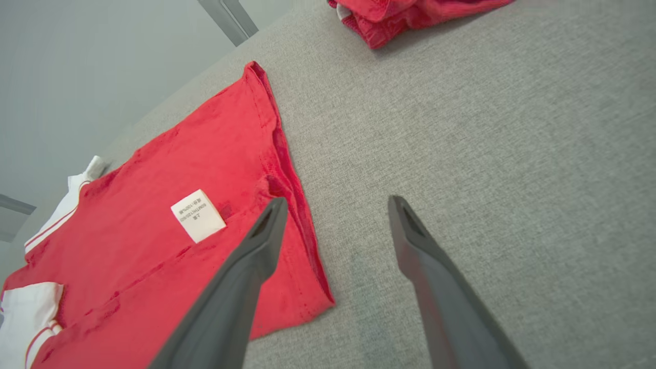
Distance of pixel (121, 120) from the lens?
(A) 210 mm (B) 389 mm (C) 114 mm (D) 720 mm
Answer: D
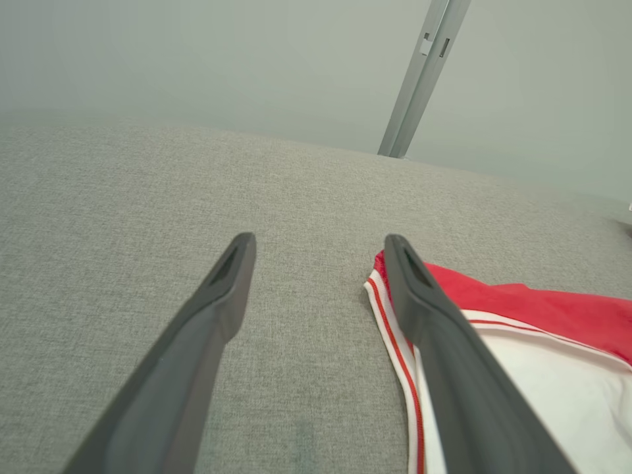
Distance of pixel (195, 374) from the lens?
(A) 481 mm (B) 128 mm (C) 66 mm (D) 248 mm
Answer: C
